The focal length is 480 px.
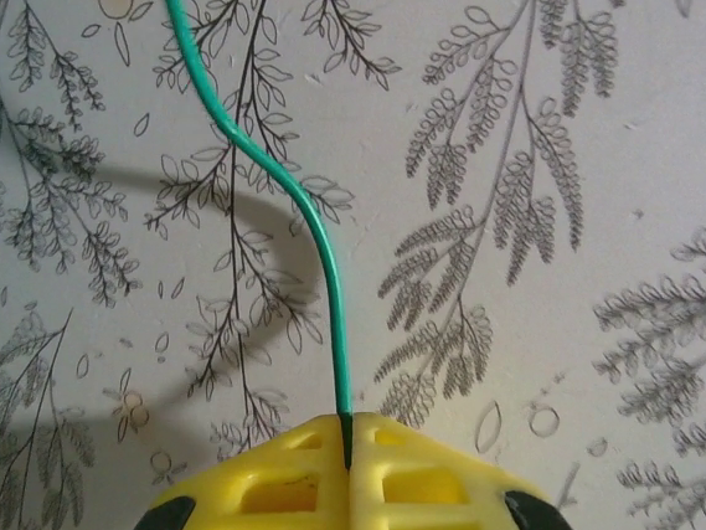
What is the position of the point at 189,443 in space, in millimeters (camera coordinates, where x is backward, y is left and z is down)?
(-115, 40, 43)

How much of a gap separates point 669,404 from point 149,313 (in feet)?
0.369

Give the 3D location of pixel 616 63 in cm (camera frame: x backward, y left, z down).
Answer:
(-8.9, -4.8, -3.7)

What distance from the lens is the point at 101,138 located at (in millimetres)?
108

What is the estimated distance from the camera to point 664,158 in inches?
3.53

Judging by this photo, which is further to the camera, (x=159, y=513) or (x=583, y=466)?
(x=583, y=466)

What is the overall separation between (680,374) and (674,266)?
21mm

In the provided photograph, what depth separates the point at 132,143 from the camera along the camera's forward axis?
10.7cm

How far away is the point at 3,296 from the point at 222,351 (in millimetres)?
60

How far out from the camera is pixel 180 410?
115 mm

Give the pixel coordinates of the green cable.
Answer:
[312,214]

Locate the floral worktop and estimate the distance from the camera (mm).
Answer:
(585, 152), 92 mm

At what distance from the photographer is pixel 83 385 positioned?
11.8 cm

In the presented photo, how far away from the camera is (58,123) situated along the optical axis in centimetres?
11.0

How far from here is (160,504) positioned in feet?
0.204

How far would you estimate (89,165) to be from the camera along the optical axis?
11.0 centimetres

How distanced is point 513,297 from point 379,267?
28 millimetres

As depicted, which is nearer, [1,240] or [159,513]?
[159,513]

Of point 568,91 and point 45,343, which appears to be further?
point 45,343
